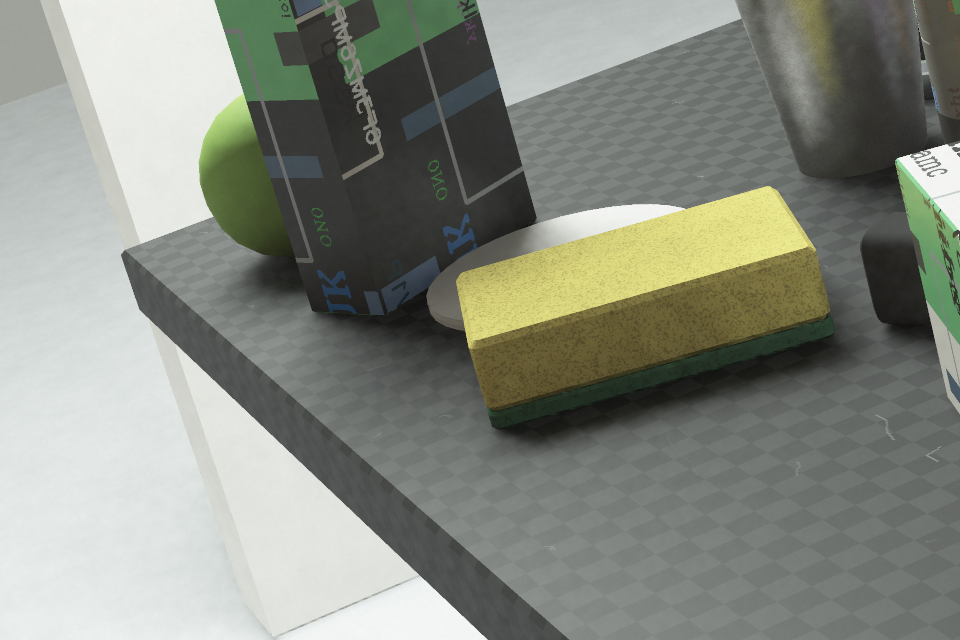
From the camera's viewpoint, the farther of the sponge at <642, 306> and pixel <427, 245> is pixel <427, 245>.
The distance from the camera to pixel <94, 58> minus the distance to pixel <644, 370> comes out to 1.524 m.
From the sponge at <642, 306> to pixel <583, 549> it is 0.109 m.
Relative to the camera, pixel <583, 549> sits at a depth of 0.684 m.
Measured point to point, pixel <8, 413> and pixel <755, 408> are 2.720 m apart.
The camera is separated from pixel <8, 413> by 3.364 m.
Of the two, pixel <755, 408> and pixel <151, 516>, the farther is pixel <151, 516>.
